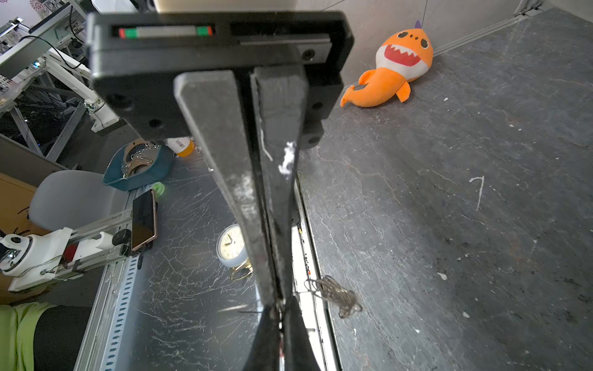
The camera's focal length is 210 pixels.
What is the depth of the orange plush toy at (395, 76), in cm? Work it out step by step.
Real size ≈ 10.6 cm
Edge pixels: (375, 61), (410, 88)
Size in the image = √((410 - 375)² + (88 - 61)²) = 44 px
Depth = focal length × real size / size in the image = 210 × 10.6 / 44 = 50.6 cm
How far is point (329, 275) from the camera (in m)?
0.390
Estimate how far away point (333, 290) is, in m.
0.374
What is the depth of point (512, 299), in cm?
29.7
